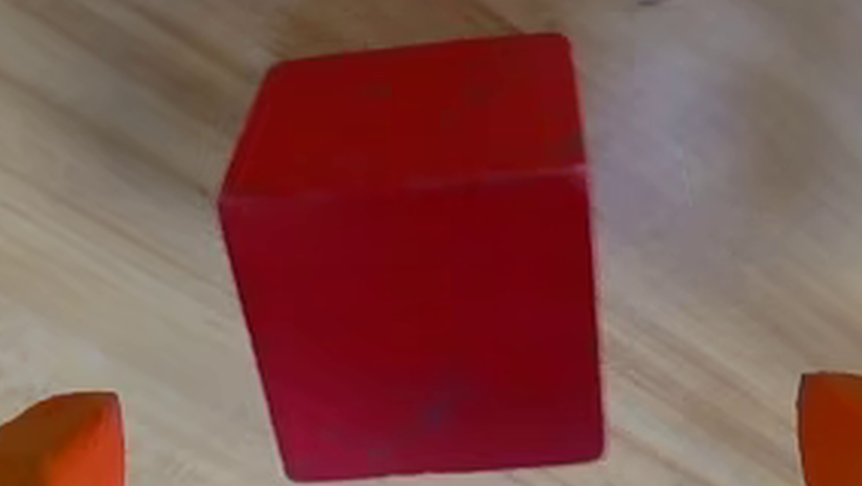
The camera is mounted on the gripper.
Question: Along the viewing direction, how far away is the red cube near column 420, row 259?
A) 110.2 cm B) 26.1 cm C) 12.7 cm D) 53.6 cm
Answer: C

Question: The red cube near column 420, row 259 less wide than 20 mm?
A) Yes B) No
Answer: B

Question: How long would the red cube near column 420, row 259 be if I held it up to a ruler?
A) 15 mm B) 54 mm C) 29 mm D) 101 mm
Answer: B

